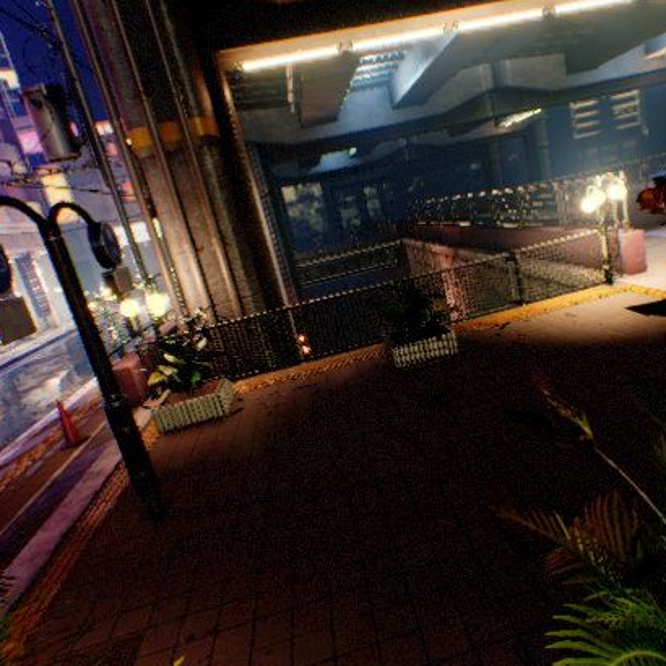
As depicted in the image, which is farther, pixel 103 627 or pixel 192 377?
pixel 192 377

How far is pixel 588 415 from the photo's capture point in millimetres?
5461

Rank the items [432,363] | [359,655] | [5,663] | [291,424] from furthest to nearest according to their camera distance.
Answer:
[432,363], [291,424], [359,655], [5,663]

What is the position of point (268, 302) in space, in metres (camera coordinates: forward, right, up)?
(11.83, -1.34, 0.67)

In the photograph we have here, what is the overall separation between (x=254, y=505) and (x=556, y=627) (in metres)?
3.35

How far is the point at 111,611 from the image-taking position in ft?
15.1

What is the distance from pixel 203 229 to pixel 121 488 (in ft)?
17.8

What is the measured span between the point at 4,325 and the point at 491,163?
3008 inches

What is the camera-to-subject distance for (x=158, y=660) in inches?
153

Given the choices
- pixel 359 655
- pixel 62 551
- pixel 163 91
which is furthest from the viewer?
pixel 163 91

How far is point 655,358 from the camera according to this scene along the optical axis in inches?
251

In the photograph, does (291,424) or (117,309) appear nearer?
(291,424)

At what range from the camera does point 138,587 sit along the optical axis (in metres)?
4.82

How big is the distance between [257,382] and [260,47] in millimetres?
6775

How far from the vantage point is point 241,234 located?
10.9 m

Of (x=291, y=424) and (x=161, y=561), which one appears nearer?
(x=161, y=561)

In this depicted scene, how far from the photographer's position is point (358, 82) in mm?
28405

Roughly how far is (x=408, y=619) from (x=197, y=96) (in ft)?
31.6

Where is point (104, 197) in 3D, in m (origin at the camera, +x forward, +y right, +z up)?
(42.30, -16.99, 10.33)

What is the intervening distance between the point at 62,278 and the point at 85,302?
29 cm

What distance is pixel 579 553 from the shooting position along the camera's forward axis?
222cm

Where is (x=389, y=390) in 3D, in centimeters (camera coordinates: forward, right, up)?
(783, 89, -88)

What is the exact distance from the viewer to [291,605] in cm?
401
